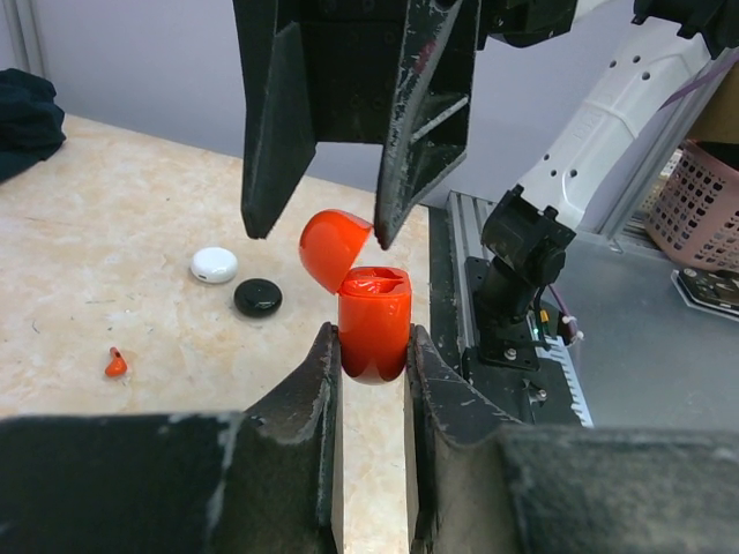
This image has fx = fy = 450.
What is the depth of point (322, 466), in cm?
8.3
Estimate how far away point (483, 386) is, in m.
0.46
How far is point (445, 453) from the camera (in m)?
0.07
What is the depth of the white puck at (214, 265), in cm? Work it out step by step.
True span ≈ 4.7 cm
Edge pixels: (191, 265), (237, 265)
Apparent span = 237 − 191 = 46 px
Distance from the camera = focal length × true span ÷ apparent span = 450 × 4.7 ÷ 46 = 46.0 cm
